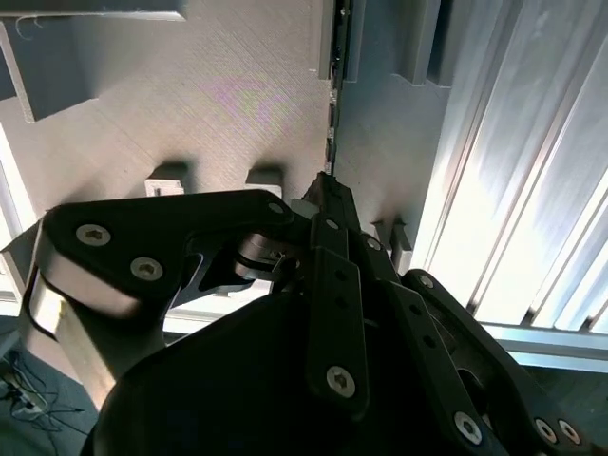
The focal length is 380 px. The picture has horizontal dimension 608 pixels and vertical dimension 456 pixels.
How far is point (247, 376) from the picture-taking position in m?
0.07

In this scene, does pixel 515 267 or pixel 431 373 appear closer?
pixel 431 373

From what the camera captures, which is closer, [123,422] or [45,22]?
[123,422]

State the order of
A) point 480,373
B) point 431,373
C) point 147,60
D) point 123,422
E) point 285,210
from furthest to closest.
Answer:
point 147,60
point 285,210
point 480,373
point 431,373
point 123,422

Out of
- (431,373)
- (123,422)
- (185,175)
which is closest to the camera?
(123,422)

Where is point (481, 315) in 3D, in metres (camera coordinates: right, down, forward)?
(0.114, 0.058, 0.240)

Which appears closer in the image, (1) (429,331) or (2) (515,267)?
(1) (429,331)

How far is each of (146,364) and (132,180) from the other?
0.15 metres

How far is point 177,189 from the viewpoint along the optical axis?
0.18m

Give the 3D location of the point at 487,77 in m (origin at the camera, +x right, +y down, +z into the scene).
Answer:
(0.083, -0.066, 0.167)

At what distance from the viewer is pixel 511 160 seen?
7.32 inches

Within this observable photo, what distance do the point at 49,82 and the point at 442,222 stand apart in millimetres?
190

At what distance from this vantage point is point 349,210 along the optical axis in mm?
144

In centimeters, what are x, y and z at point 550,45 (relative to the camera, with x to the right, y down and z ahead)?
(10.6, -7.7, 16.0)

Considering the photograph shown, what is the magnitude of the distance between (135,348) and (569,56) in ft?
0.65

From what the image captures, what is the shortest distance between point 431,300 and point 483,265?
122 mm

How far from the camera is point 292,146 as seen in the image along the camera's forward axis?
0.18 metres

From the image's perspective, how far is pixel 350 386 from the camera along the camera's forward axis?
0.218 ft

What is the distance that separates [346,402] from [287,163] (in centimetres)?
13.6

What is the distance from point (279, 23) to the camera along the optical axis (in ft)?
0.50

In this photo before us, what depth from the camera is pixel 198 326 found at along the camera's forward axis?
25.1 centimetres

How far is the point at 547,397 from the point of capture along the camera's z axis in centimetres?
9.0

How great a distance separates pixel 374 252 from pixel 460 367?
1.66 inches
